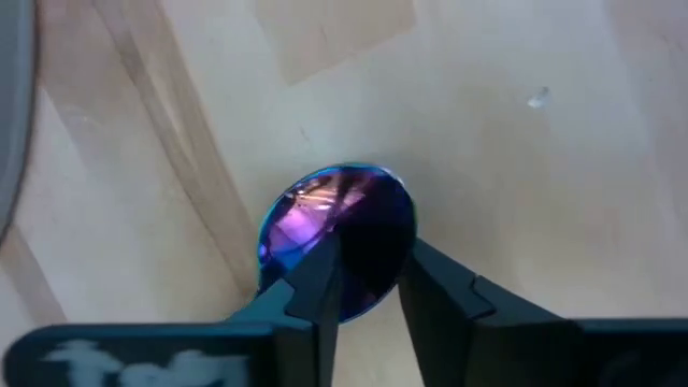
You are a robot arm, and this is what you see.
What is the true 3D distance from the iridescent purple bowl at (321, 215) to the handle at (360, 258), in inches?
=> About 0.7in.
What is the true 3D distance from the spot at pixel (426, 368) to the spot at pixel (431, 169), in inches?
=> About 2.2in.
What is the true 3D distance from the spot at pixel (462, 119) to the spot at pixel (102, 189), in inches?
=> About 5.3in.
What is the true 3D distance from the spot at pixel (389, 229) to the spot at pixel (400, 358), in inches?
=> About 2.1in.
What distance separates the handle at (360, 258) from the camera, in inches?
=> About 4.0in.
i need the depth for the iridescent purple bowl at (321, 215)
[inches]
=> About 4.1in.
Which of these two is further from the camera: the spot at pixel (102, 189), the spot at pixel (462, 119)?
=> The spot at pixel (102, 189).
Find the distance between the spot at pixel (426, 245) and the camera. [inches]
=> About 3.7in.
